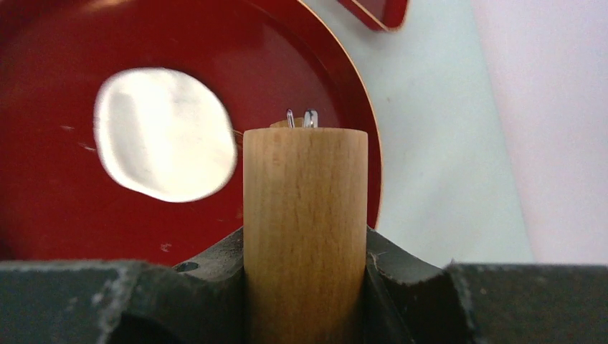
the rolling pin at <304, 208> distance from lens	76 millimetres
depth of the dumpling wrapper at <165, 137>	206 millimetres
estimated 3D distance, the dumpling wrapper at <165, 137> to the rolling pin at <304, 208>	164 millimetres
the point at <69, 96> z-depth	180 millimetres
camera-to-point at <305, 21> distance	260 millimetres
nearer the camera, the point at <53, 170> or the point at <423, 105>	the point at <53, 170>
depth of the point at <229, 102>	237 millimetres
depth of the point at <288, 22>	262 millimetres
